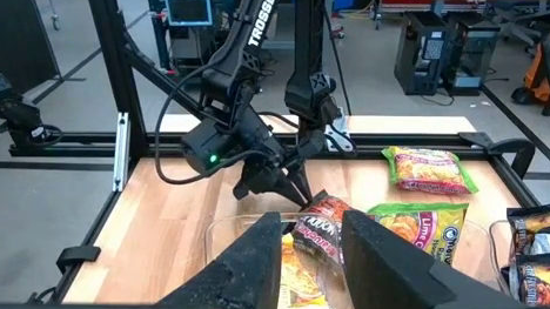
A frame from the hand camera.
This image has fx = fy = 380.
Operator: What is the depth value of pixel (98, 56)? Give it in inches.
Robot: 141 in
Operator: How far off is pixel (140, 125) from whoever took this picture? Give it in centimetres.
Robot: 76 cm
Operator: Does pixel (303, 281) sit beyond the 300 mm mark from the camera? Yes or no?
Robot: Yes
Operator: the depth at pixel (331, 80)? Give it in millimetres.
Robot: 717 mm
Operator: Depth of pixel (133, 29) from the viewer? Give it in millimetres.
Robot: 4155 mm
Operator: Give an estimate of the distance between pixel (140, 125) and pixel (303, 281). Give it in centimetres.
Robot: 48 cm
